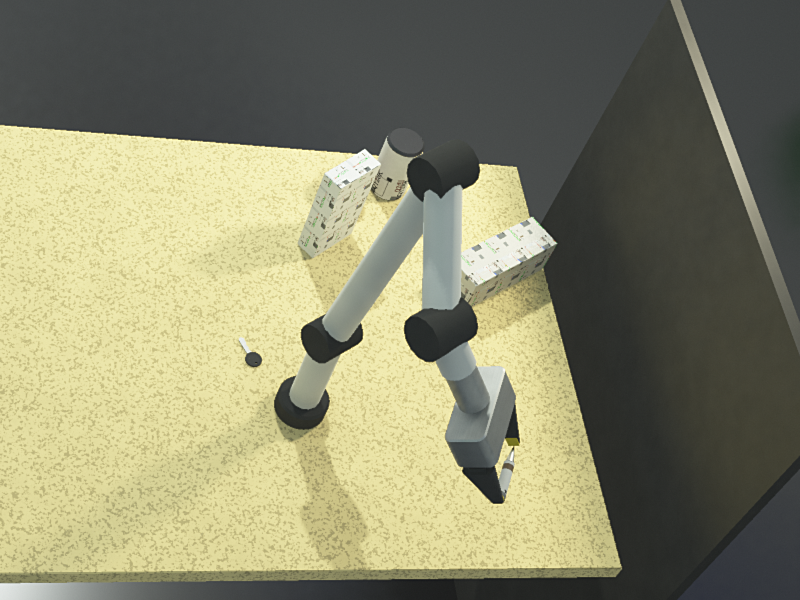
Q1. Distance of the marker seen at column 507, row 472 relative to the can seen at column 396, row 163? Round it.
A1. about 0.7 metres

Q2. Is the separation between the spot at column 630, row 386 and the camera under 4 metres?
A2. yes

Q3. 1 metre: is the spot at column 19, row 196 farther than that from the camera?
A3. yes

Q4. State how much farther from the camera the box seen at column 338, row 203 is than the marker seen at column 507, row 472. Round it.
A4. about 0.4 metres

Q5. distance camera the spot at column 505, row 259
Round it.
A5. about 2.6 metres

